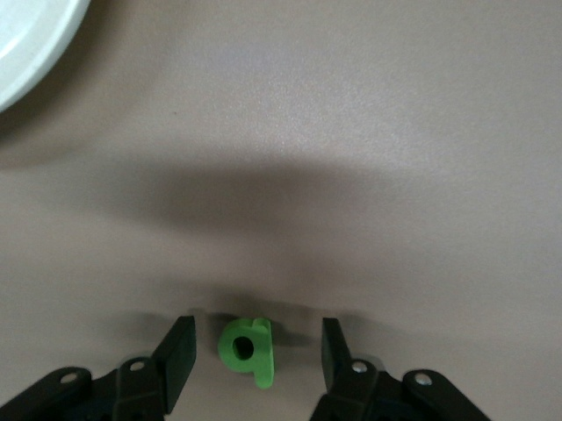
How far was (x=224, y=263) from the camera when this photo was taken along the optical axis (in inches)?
6.25

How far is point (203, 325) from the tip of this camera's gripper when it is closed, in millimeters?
28

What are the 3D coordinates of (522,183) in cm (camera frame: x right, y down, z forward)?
(10.6, -1.3, 14.9)

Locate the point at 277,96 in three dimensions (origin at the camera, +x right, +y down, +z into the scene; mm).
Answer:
(-2, -50, 146)

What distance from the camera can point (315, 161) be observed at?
15.0cm

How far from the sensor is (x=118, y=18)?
143 millimetres

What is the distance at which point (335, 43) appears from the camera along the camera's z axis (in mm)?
142

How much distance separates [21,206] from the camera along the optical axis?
157 mm

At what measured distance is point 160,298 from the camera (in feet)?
0.53

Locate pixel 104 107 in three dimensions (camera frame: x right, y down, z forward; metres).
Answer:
(-0.079, -0.046, 0.149)

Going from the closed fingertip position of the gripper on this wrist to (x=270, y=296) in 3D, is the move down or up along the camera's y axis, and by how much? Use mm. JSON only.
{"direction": "up", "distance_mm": 20}

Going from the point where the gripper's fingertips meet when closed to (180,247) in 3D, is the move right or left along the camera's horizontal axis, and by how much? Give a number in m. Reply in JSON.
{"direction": "left", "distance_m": 0.037}

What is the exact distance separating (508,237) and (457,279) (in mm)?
30

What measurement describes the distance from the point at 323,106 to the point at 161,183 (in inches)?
3.15

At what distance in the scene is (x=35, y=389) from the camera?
98 mm

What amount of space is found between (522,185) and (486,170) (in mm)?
18

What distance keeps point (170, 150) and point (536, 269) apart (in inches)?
6.92

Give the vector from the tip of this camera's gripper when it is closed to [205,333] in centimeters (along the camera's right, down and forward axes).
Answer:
(-2.7, 0.0, 0.1)

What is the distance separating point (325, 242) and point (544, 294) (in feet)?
0.35

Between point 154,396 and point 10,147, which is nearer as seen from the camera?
point 154,396

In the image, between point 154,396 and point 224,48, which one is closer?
point 154,396

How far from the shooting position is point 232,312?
0.533ft

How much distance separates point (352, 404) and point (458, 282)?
0.312 feet

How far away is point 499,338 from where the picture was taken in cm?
16.1

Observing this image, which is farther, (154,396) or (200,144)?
(200,144)
